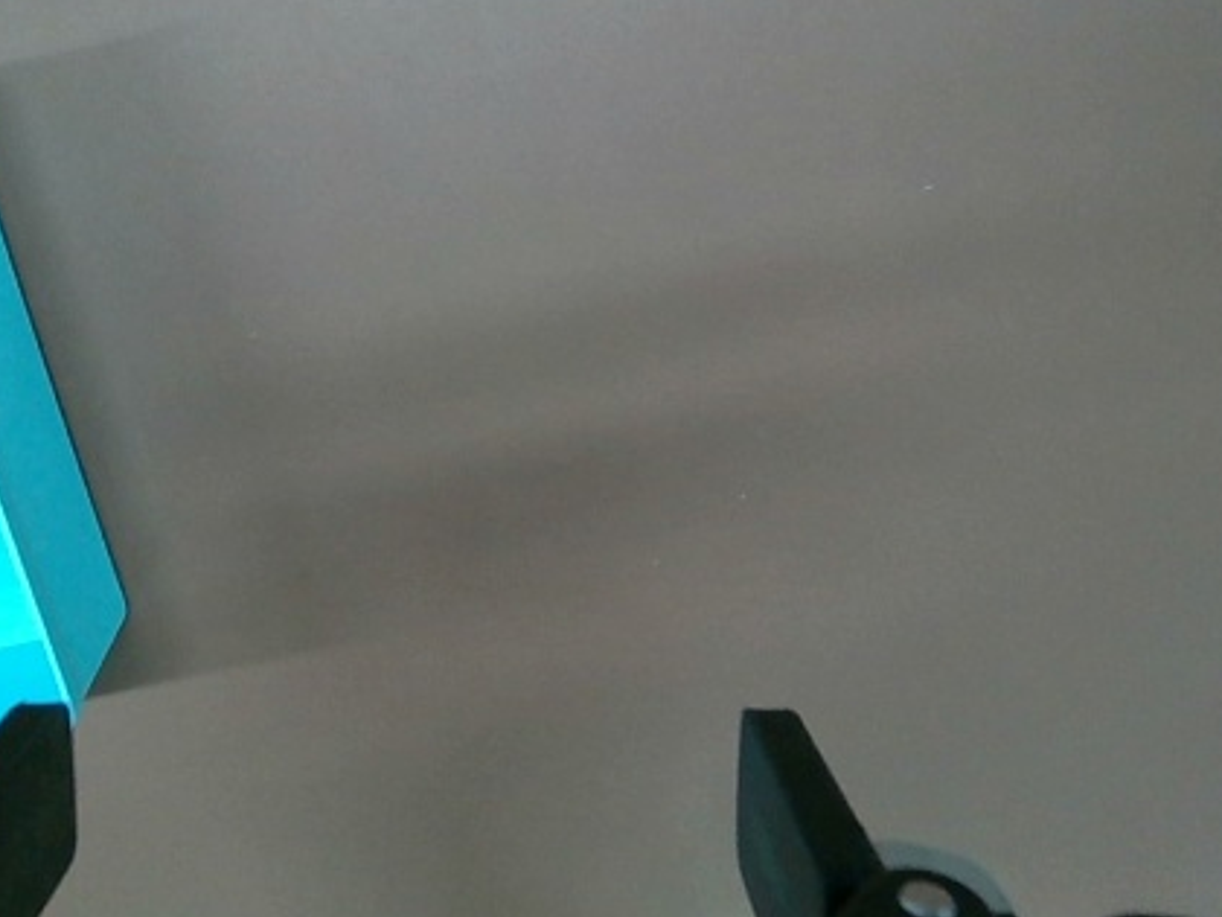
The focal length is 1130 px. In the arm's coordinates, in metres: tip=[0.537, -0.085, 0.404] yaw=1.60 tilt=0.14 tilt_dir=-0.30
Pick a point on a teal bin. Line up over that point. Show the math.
Teal bin: at (13, 376)
Where the gripper would land: (499, 244)
Gap right in the image ≈ -0.232 m
Gap up in the image ≈ -0.052 m
Image right, in the arm's axes = (cos(yaw), sin(yaw)) = (cos(1.60), sin(1.60)) = (-0.029, 1.000)
Image up, in the arm's axes = (-sin(yaw), cos(yaw)) = (-1.000, -0.029)
Move = gap right · image right + gap up · image up = -0.232 · (-0.029, 1.000) + (-0.052) · (-1.000, -0.029) = (0.059, -0.230) m
New position = tip + move = (0.537, -0.085) + (0.059, -0.230) = (0.596, -0.315) m
Distance to move = √(0.059² + (-0.230)²) = 0.237 m
Lined up already (within 0.02 m)? 0.237 ≥ 0.02, so no
